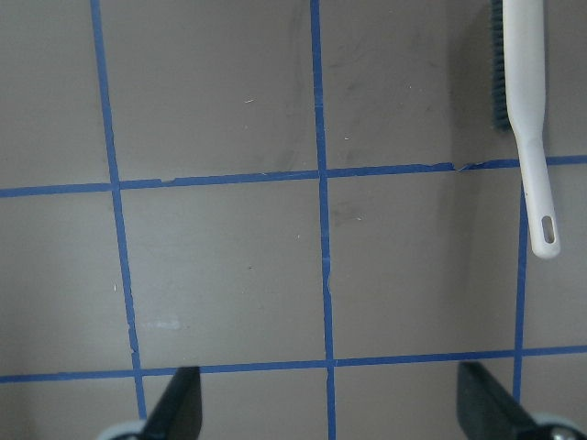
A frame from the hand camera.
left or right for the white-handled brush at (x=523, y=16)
Right
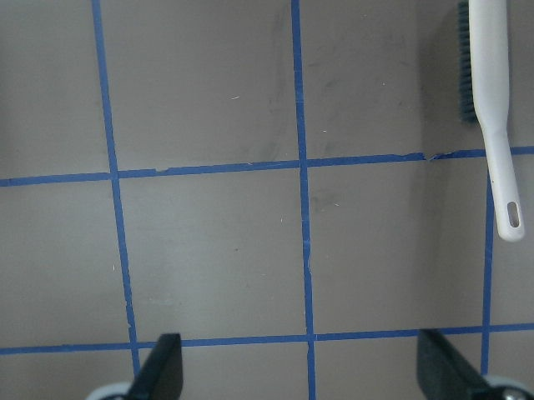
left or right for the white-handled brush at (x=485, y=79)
Right
